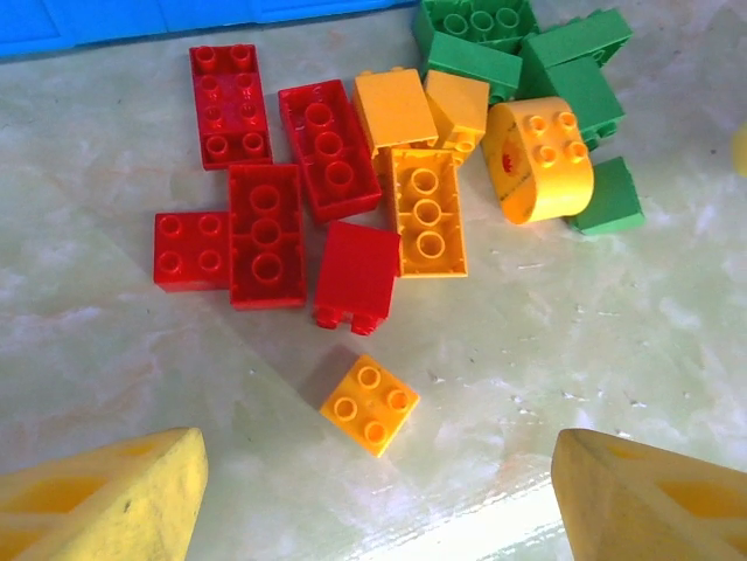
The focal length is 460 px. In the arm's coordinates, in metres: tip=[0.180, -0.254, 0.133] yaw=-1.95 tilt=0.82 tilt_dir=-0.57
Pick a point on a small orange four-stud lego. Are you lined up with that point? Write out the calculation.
Small orange four-stud lego: at (370, 404)
Where the gripper would land, going straight down: (332, 419)
Gap right in the picture ≈ 0.016 m
Gap up in the picture ≈ 0.005 m
Picture right, in the arm's axes = (cos(yaw), sin(yaw)) = (cos(-1.95), sin(-1.95)) = (-0.370, -0.929)
Picture up, in the arm's axes = (-sin(yaw), cos(yaw)) = (0.929, -0.370)
Move = gap right × picture right + gap up × picture up = 0.016 × (-0.370, -0.929) + 0.005 × (0.929, -0.370) = (-0.001, -0.017) m
Goal = tip + move = (0.180, -0.254) + (-0.001, -0.017) = (0.179, -0.271) m
Distance to move = √((-0.001)² + (-0.017)²) = 0.017 m
Lined up (within 0.02 m)? 0.017 < 0.02, so yes
